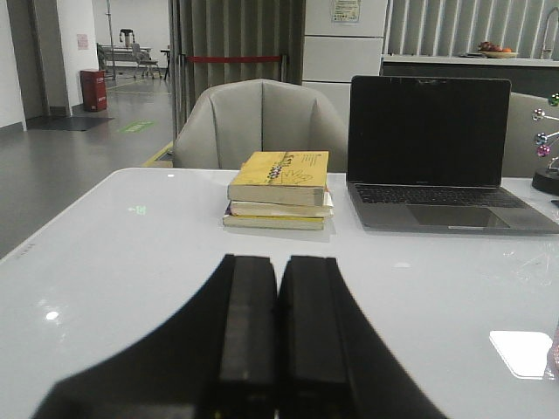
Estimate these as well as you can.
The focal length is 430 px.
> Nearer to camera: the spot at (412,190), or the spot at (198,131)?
the spot at (412,190)
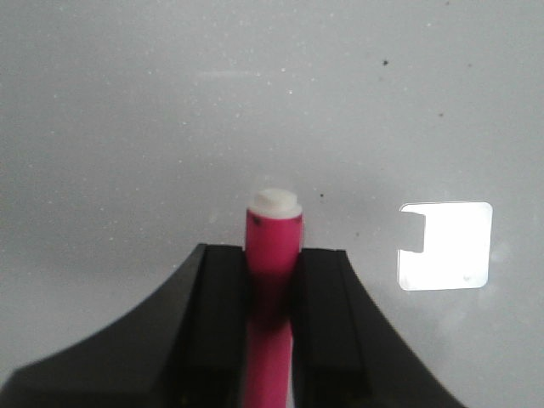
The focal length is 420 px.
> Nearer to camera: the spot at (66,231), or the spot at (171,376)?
the spot at (171,376)
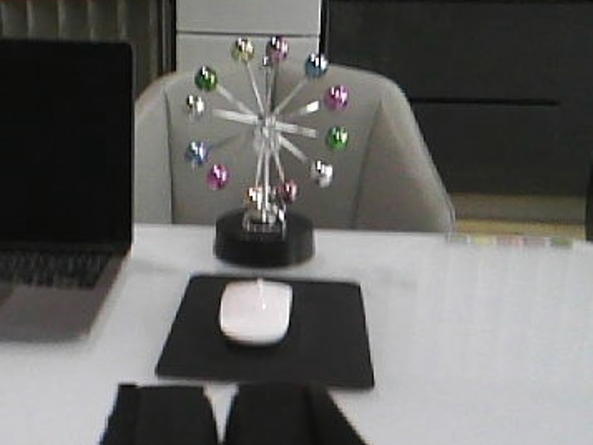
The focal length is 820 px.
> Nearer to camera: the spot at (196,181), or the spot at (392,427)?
the spot at (392,427)
